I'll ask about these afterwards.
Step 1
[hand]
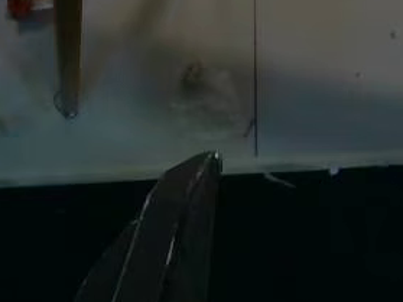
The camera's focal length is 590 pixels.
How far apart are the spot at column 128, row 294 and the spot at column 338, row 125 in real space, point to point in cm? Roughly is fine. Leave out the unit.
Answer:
87
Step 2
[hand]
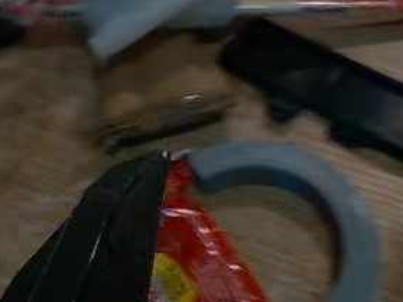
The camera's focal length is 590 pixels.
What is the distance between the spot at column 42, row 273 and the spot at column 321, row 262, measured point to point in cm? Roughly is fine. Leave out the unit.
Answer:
13
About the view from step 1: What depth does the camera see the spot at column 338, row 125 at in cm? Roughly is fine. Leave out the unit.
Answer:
92
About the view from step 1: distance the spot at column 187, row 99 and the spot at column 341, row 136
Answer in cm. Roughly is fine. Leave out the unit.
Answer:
26
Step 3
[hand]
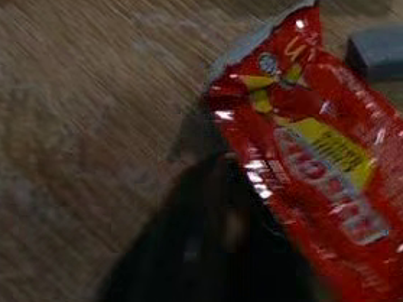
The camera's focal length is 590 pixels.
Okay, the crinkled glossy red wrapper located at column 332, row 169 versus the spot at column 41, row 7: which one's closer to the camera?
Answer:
crinkled glossy red wrapper located at column 332, row 169
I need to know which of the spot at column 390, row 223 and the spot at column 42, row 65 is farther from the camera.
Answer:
spot at column 42, row 65
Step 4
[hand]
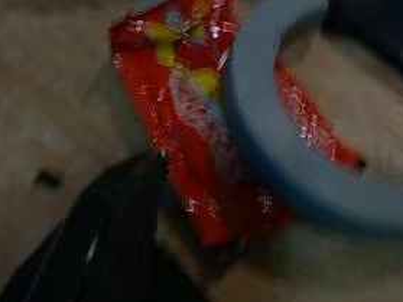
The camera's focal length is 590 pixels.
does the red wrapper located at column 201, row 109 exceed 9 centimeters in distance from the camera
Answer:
yes
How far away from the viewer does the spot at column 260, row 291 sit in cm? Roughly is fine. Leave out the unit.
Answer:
14
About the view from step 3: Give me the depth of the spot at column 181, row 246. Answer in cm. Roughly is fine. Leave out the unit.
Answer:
8
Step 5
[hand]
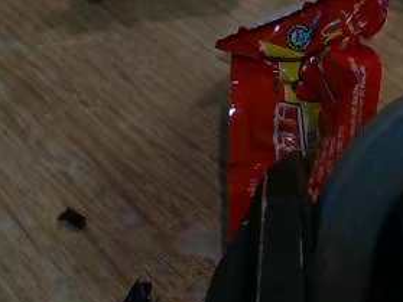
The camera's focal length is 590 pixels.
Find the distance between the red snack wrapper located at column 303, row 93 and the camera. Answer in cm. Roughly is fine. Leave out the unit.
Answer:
13
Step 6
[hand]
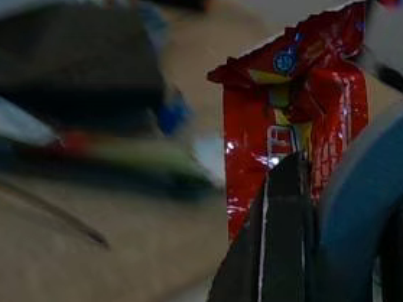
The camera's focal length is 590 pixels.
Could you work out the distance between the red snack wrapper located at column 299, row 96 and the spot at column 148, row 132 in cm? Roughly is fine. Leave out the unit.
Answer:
25
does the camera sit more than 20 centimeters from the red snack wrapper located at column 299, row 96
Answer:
no
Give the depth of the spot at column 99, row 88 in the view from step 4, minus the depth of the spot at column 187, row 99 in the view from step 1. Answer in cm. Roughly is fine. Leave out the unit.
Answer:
-81
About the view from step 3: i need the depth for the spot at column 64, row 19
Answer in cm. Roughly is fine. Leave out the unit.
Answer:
14
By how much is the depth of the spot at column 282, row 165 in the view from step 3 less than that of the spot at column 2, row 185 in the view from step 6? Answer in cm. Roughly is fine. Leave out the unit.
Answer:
22
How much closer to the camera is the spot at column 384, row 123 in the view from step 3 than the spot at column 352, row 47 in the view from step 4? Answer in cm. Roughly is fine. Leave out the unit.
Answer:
6
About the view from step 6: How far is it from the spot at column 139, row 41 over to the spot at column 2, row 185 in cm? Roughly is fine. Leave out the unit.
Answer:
16
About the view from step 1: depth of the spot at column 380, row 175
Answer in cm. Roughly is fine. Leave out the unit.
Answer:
84
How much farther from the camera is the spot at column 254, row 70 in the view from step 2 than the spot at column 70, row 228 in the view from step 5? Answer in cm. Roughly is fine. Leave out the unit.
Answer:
9
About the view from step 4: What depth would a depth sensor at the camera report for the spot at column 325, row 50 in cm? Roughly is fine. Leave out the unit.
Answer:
17
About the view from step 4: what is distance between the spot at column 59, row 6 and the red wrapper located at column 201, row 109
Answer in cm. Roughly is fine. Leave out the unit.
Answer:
6
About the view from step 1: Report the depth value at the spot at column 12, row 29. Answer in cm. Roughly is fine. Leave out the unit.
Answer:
111
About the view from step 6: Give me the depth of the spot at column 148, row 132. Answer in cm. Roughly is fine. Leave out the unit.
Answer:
37
